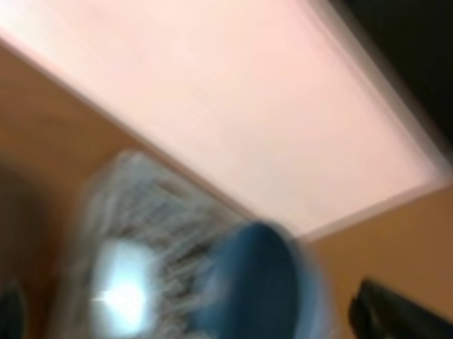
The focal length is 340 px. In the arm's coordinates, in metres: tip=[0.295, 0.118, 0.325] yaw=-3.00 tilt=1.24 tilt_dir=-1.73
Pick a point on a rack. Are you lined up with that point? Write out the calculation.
Rack: pixel (144, 260)
Spot straight below the gripper: below the picture
Offset right in the picture ~ 0.128 m
Offset up in the picture ~ 0.148 m
Picture right, in the arm's axes = (cos(yaw), sin(yaw)) = (cos(-3.00), sin(-3.00)) = (-0.990, -0.141)
Picture up, in the arm's axes = (-sin(yaw), cos(yaw)) = (0.141, -0.990)
Move = offset right * picture right + offset up * picture up = 0.128 * (-0.990, -0.141) + 0.148 * (0.141, -0.990) = (-0.106, -0.165) m
Target = tip + move = (0.295, 0.118) + (-0.106, -0.165) = (0.189, -0.047) m
Distance to move = sqrt((-0.106)**2 + (-0.165)**2) = 0.196 m
Lined up (within 0.02 m)? 0.196 >= 0.02, so no
